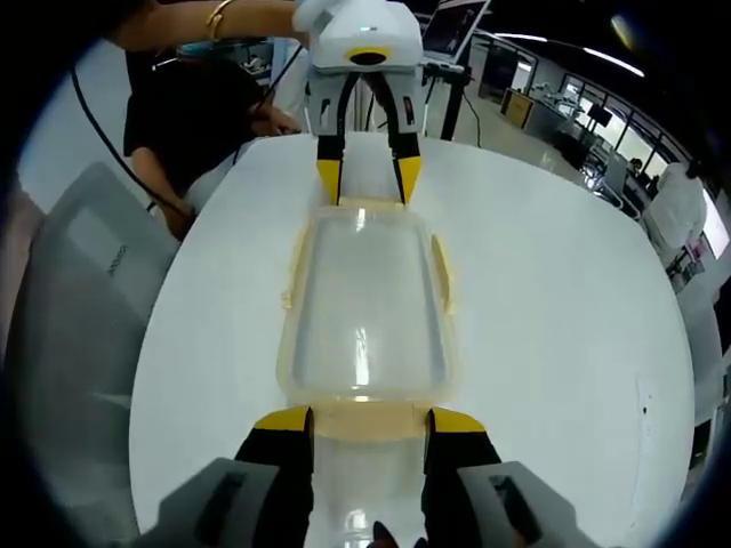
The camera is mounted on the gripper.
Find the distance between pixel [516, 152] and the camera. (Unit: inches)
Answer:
84.8in
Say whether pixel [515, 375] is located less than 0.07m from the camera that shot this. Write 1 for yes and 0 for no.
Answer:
0
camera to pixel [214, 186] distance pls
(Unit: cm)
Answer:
54.8cm
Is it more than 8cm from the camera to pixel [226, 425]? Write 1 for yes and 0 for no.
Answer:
1
